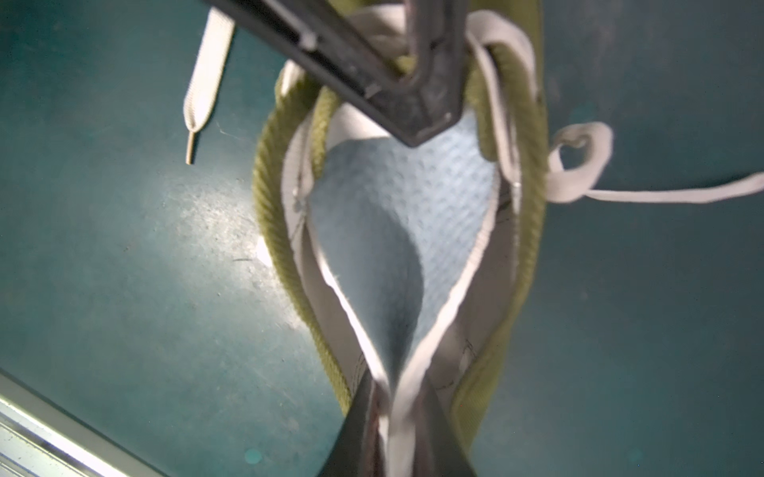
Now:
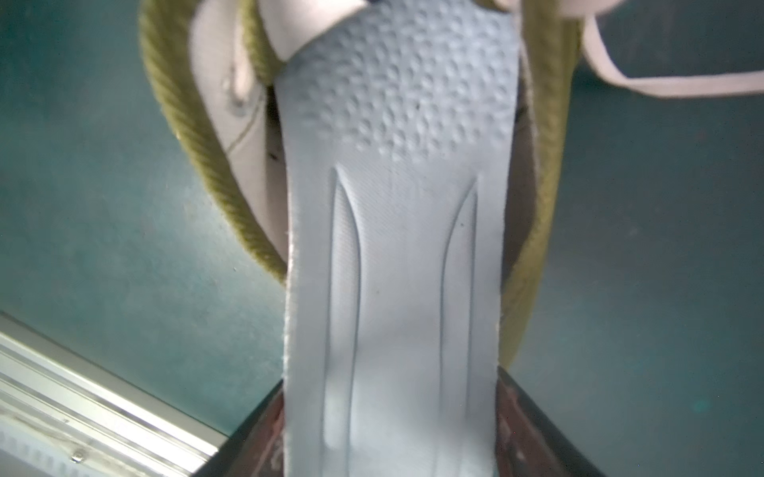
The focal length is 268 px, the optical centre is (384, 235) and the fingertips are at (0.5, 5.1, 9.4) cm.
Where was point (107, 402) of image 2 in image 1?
[29, 432]
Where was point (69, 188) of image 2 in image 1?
[52, 193]
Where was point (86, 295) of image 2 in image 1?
[40, 307]
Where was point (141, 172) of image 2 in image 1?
[137, 188]
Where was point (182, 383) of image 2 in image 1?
[130, 413]
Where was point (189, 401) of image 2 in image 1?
[133, 434]
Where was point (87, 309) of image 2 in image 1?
[36, 322]
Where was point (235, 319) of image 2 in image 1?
[208, 346]
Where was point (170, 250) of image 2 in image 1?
[151, 269]
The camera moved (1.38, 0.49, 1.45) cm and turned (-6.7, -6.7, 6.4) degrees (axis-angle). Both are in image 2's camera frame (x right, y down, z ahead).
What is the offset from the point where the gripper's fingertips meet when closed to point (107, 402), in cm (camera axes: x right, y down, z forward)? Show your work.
Match in image 1: (29, 432)
Lens distortion: small
With the camera's turn undone = (29, 432) rotated by (6.7, 6.7, -6.4) degrees = (142, 396)
Shift in x = 142 - 107 = 35 px
Pixels from centre = 142 - 384 = -242 px
Depth = (focal length * move right - pixels from centre * move ahead) / shift = (268 * 1.38 - (-242) * 1.45) / 35 = (369.84 - (-350.9)) / 35 = 720.74 / 35 = 20.6 cm
Right of the camera ≈ -21.4 cm
Down from the camera ≈ 12.0 cm
From the fingertips = (right, down, depth) - fingertips = (-21.4, 12.0, 20.6) - (0.5, 5.1, 9.4) = (-21.9, 6.9, 11.2) cm
Between the fingers? no
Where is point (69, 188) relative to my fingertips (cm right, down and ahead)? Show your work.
Match in image 1: (52, 193)
Lens distortion: small
With the camera's turn undone = (52, 193) rotated by (6.7, 6.7, -6.4) degrees = (114, 200)
Shift in x = 114 - 69 = 45 px
Pixels from centre = 114 - 384 = -270 px
Depth = (focal length * move right - pixels from centre * move ahead) / shift = (268 * 1.38 - (-270) * 1.45) / 45 = (369.84 - (-391.5)) / 45 = 761.34 / 45 = 16.9 cm
Right of the camera ≈ -20.0 cm
Down from the camera ≈ -2.8 cm
From the fingertips = (right, down, depth) - fingertips = (-20.0, -2.8, 16.9) - (0.5, 5.1, 9.4) = (-20.5, -7.9, 7.5) cm
Between the fingers? no
